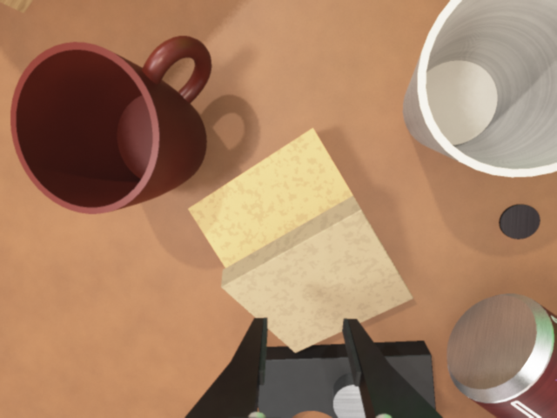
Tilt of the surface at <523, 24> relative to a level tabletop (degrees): 81
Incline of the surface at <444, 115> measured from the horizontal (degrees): 0
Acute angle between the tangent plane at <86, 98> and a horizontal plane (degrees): 85
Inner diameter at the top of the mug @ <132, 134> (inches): 3
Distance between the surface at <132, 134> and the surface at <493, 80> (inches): 9
